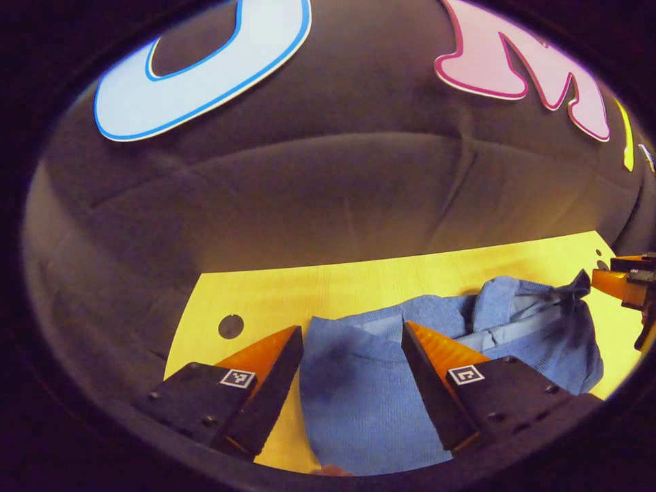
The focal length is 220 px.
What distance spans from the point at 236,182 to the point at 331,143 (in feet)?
0.354

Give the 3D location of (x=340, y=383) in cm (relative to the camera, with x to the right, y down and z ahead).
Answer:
(1.2, 20.1, 23.0)

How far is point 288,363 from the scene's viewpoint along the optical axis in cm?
11.6

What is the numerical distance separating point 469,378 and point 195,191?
29.2 centimetres

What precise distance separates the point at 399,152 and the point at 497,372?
198 mm

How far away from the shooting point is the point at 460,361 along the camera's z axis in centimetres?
8.0

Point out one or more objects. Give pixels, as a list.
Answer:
- blue garment (362,403)

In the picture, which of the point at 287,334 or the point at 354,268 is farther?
the point at 354,268

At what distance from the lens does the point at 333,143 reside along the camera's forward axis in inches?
6.76

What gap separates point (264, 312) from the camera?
347 millimetres

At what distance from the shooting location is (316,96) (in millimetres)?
133

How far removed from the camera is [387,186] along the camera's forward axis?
211mm

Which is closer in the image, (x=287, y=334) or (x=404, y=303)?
(x=287, y=334)

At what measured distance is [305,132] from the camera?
16.2 cm

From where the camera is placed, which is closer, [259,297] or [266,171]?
[266,171]

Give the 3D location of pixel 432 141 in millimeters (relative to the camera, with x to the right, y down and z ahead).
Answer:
(92, -109, 160)

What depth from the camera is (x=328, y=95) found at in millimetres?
132

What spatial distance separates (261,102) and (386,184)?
15.1 centimetres
